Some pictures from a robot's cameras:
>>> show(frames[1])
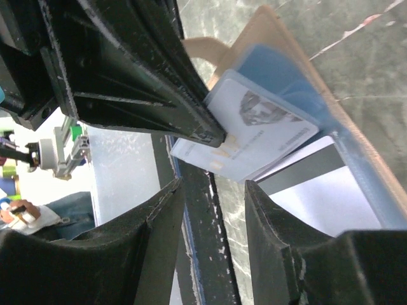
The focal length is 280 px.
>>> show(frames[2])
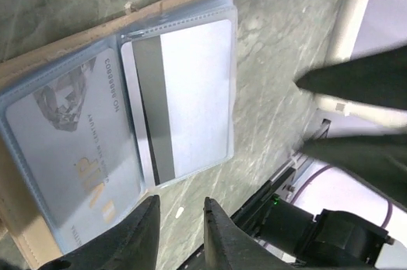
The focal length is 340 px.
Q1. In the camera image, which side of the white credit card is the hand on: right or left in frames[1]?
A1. left

